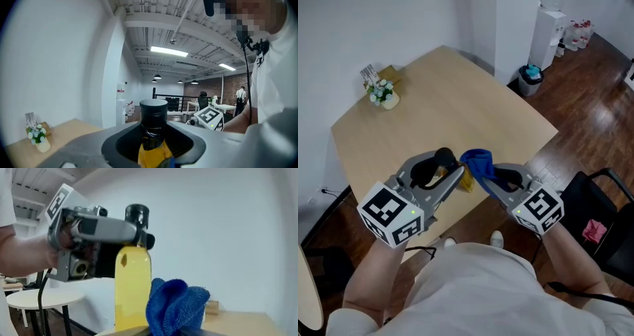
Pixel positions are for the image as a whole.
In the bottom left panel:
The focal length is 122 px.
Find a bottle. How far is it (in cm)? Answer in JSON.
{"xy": [133, 285], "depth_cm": 12.4}
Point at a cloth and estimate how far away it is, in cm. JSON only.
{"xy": [168, 328], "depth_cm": 9.6}
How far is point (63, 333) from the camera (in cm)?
161.1
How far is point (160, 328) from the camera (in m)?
0.094
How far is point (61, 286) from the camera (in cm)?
190.9
